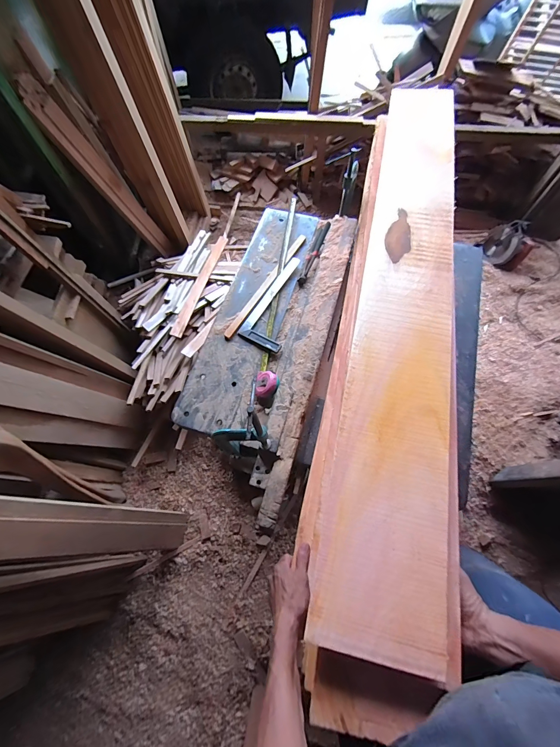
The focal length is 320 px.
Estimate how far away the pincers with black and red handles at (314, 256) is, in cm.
96.4
